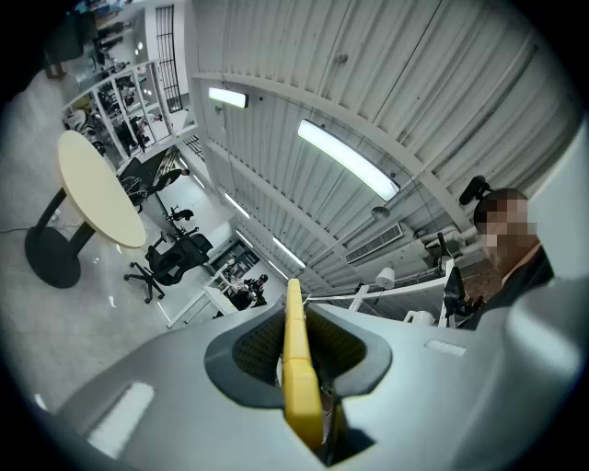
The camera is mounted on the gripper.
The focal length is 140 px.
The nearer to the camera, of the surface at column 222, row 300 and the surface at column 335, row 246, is the surface at column 222, row 300.
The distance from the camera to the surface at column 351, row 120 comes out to 1.0 meters.
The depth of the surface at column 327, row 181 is 1.9 meters.
